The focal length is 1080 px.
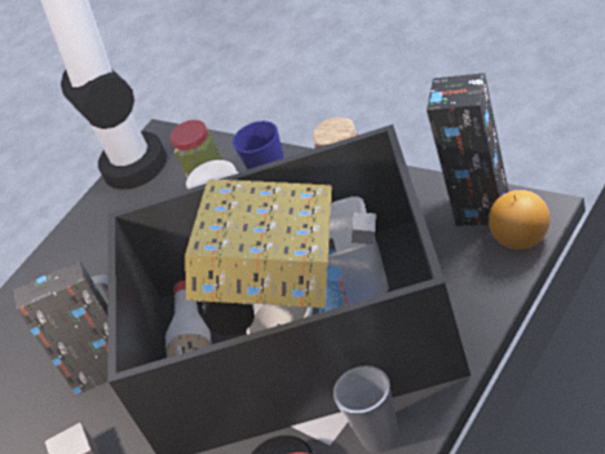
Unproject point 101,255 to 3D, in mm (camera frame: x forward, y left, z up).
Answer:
(1666, 312, -44)

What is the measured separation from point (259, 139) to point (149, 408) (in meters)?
0.530

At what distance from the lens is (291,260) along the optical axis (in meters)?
1.209

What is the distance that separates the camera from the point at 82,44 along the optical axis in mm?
1609

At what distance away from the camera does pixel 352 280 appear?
1.385 meters

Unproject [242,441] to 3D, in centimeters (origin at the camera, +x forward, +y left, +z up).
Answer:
(132.9, 7.5, -26.7)

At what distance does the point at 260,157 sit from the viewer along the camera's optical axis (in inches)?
62.70

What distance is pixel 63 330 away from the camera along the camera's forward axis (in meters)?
1.389

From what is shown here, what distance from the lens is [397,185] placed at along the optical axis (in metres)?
1.474

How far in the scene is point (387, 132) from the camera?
141.2 centimetres

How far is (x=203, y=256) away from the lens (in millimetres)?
1211

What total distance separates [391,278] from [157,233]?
325 mm

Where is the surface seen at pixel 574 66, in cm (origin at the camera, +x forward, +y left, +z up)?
(285.2, -71.0, 41.8)

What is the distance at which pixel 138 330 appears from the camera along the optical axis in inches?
54.62
